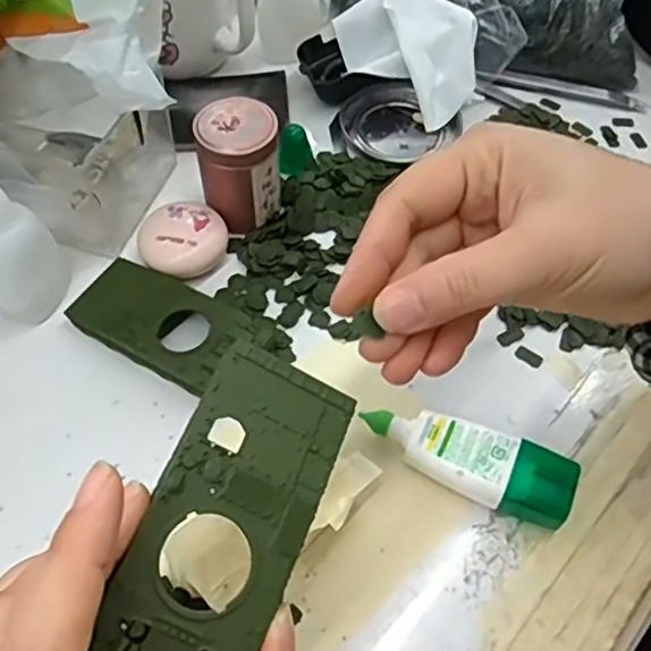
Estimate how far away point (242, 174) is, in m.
0.358
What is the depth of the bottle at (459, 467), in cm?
31.0
